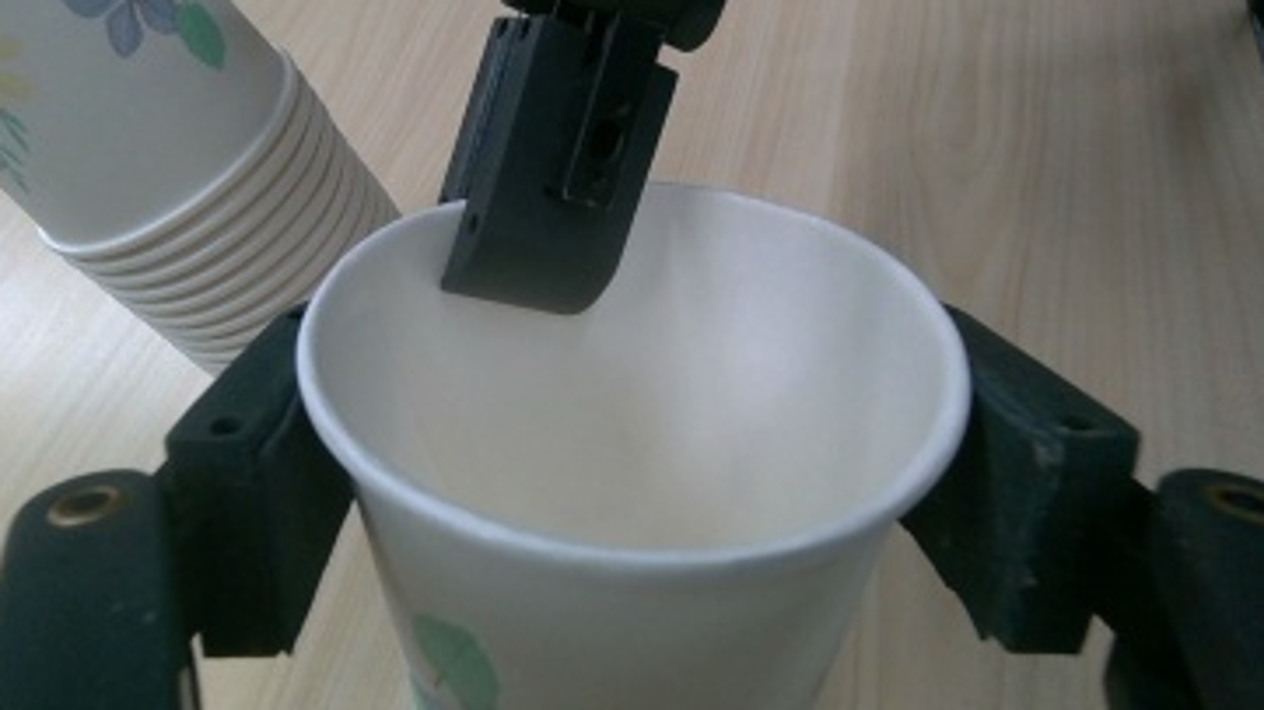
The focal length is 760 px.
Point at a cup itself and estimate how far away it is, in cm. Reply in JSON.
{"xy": [639, 466], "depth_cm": 12.1}
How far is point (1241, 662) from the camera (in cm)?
4.9
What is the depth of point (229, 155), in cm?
16.4
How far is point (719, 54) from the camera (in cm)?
29.0
